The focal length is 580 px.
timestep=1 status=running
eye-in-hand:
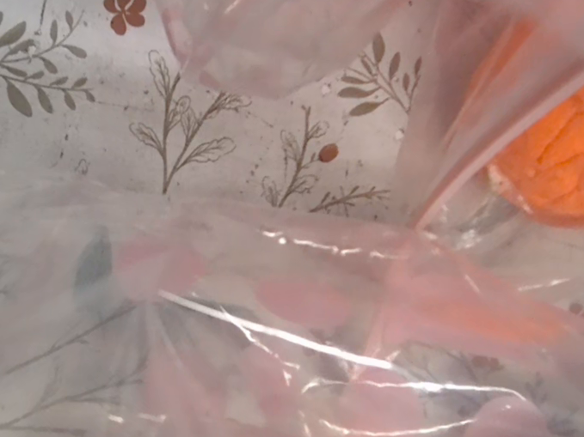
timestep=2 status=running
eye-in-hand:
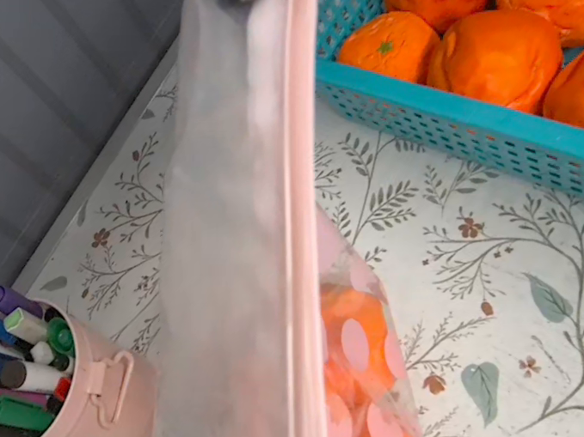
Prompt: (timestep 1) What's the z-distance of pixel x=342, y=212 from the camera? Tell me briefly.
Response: About 219 mm from the camera.

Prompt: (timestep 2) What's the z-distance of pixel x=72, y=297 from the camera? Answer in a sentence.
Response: I'd say 470 mm.

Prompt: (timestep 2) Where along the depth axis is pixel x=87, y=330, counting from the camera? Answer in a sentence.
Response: The camera is 335 mm from pixel x=87, y=330.

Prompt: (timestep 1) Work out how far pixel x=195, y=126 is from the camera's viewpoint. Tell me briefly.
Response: Looks like 214 mm.

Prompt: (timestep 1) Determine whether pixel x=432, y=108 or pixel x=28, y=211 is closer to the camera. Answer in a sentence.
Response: That would be pixel x=28, y=211.

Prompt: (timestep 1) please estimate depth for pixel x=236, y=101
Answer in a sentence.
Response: Its depth is about 219 mm.

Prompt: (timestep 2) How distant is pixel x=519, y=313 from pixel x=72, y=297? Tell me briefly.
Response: Just about 331 mm.

